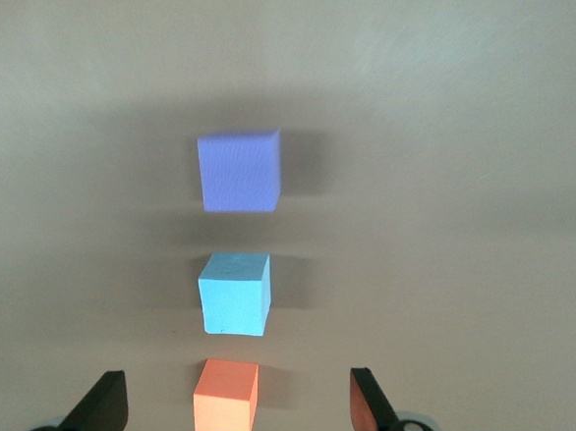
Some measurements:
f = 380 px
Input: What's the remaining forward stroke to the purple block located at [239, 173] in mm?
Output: approx. 148 mm
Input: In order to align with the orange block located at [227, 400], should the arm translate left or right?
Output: left
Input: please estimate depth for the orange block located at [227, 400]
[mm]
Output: approx. 399 mm
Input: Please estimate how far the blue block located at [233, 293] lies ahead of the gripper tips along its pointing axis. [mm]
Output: approx. 181 mm
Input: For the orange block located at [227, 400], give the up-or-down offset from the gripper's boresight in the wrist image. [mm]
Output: down 138 mm
